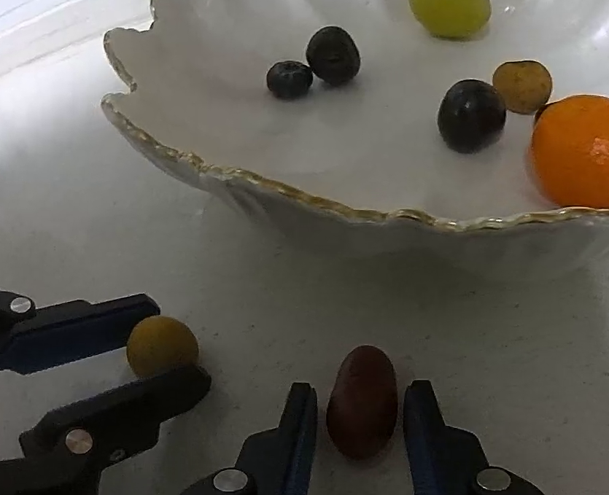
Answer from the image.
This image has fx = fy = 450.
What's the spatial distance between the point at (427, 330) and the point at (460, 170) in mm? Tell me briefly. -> 68mm or so.
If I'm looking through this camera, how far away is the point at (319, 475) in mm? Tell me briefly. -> Roughly 115mm from the viewpoint.
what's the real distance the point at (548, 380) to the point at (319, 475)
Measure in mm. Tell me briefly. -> That's roughly 74mm.
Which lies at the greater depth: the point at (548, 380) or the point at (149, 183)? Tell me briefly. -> The more distant is the point at (149, 183).
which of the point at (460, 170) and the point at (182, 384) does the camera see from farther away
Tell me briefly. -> It's the point at (460, 170).
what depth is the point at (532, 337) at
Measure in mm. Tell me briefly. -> Roughly 128mm.
